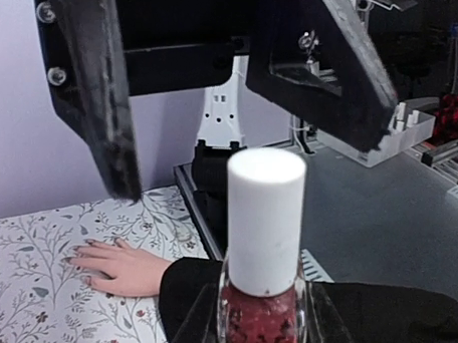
How wide is the white cap at 265,176 from the gripper's point of view, in inches? 0.6 inches
Give me the range from the camera to the bottle. In inches, please. 2.7 inches
Along the viewing direction, how far away is the white cap at 265,176, in inches? 2.4 inches
Distance from the white cap at 265,176 to the bottle at 262,286, in inches? 1.0 inches
